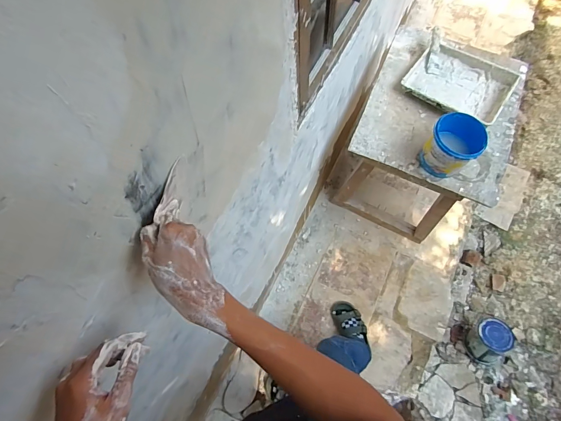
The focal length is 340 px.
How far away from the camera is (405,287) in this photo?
151.7cm

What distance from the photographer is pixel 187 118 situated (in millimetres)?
440

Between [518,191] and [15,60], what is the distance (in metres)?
2.202

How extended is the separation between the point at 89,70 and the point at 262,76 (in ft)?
1.139

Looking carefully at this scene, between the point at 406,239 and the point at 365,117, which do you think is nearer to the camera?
the point at 365,117

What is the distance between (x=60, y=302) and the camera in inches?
14.68

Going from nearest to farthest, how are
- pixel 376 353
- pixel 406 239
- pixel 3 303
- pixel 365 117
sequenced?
pixel 3 303 < pixel 365 117 < pixel 376 353 < pixel 406 239

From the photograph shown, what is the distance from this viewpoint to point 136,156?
1.256ft

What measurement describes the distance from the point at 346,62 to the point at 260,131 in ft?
1.910

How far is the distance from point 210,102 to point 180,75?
83mm

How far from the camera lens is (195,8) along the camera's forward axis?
14.60 inches

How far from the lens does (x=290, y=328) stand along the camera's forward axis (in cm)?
147.0

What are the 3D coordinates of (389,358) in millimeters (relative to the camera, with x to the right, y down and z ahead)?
(469, 633, 1412)

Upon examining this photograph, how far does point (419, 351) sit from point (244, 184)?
1.194 meters

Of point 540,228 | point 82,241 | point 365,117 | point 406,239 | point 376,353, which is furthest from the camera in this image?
point 540,228

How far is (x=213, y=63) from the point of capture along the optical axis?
44.3 centimetres

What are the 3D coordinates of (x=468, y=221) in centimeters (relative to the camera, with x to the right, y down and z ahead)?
(95.8, 5.8, 165.3)

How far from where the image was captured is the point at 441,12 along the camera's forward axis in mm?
2184

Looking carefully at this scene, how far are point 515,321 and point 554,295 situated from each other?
266mm

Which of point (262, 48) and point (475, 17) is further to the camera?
point (475, 17)

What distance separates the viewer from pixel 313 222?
5.378 ft

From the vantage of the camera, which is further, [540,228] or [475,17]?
[475,17]

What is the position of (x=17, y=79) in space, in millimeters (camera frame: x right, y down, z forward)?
(-182, -92, 246)
